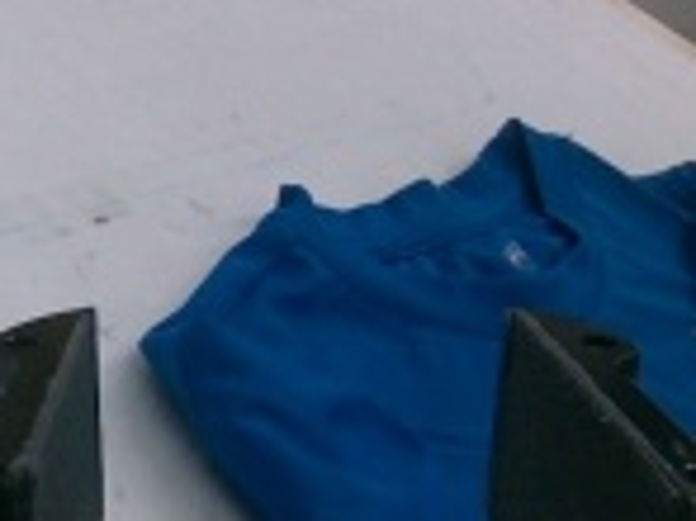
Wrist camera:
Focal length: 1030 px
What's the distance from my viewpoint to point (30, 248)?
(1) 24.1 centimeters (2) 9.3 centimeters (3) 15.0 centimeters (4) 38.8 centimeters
(1)
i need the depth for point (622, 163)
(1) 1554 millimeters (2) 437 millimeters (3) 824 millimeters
(2)
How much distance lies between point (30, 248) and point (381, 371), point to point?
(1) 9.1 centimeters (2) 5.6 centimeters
(1)
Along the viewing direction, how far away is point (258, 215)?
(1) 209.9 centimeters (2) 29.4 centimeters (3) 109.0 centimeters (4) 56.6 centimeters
(2)
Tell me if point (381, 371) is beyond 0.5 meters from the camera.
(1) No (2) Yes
(1)
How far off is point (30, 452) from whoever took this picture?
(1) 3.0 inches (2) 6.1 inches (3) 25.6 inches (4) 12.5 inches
(1)
